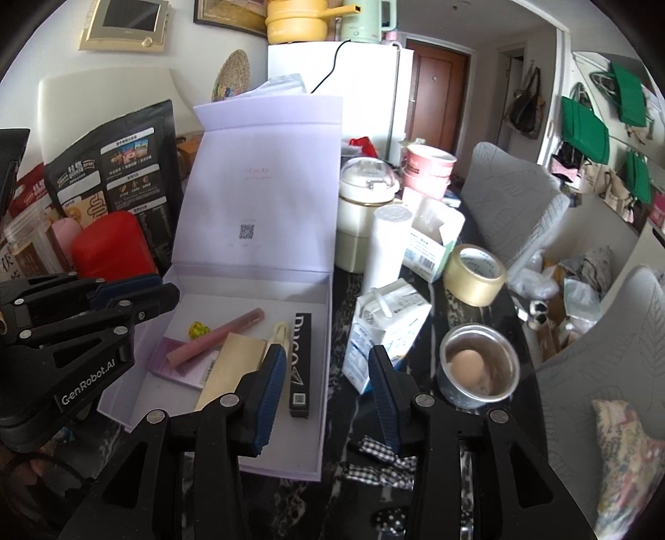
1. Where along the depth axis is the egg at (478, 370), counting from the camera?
Approx. 0.238 meters.
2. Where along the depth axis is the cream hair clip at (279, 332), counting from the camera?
Approx. 0.294 meters.
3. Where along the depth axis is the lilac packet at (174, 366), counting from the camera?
Approx. 0.234 meters.
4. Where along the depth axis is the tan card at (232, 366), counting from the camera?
Approx. 0.227 meters.
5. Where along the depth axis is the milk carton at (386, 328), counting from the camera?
Approx. 0.175 meters.
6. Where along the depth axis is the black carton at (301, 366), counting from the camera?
Approx. 0.245 meters.
